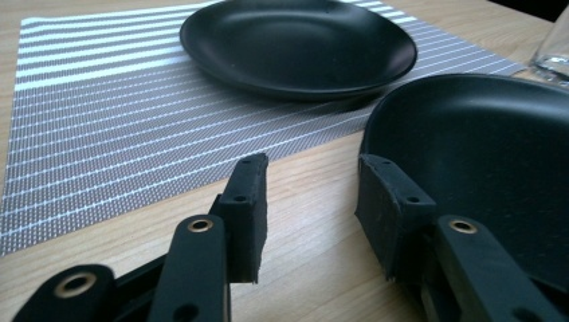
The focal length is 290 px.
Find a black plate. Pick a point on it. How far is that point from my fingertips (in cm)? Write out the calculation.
Where the fingertips would meet: at (312, 178), depth ~ 11.2 cm
Black plate: at (314, 50), depth ~ 28.1 cm
Ahead = object depth - fingertip depth = 28.1 - 11.2 = 16.9 cm
Right of the fingertips ~ 1.9 cm
Down from the fingertips ~ -11.5 cm
Straight-line distance = sqrt(ahead**2 + right**2 + down**2) = sqrt(16.9**2 + 1.9**2 + (-11.5)**2) = 20.5 cm
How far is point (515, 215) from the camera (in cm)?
16.1
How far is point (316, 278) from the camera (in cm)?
13.5
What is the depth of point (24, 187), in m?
0.158
